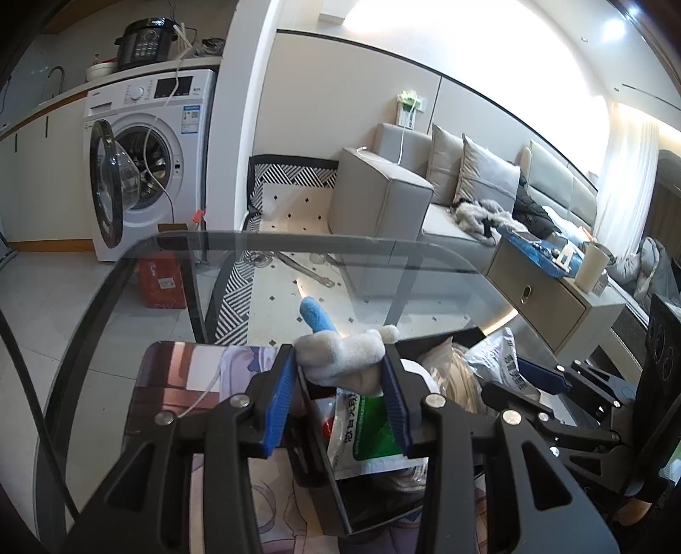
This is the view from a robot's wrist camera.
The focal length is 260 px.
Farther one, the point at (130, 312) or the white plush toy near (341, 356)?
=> The point at (130, 312), it's more distant.
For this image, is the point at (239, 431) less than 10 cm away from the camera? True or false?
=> true
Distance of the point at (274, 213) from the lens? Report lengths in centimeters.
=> It's roughly 155.4 cm from the lens.
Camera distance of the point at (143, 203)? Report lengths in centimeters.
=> 80.4 cm, roughly.
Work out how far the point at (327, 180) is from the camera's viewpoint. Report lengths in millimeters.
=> Approximately 1494 mm.
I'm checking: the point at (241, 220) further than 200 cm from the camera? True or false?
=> false
